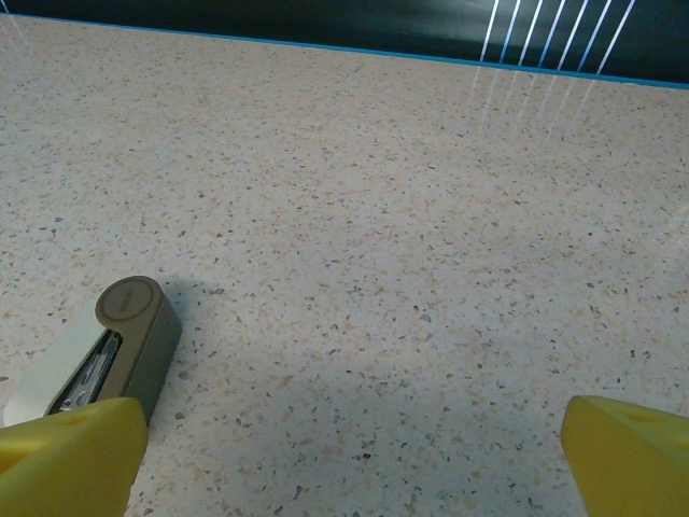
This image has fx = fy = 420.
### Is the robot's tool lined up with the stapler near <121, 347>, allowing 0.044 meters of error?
no

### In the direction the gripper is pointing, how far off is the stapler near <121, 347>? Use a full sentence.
Along the tool axis, the stapler near <121, 347> sits beyond the tool tip by 6 centimeters.

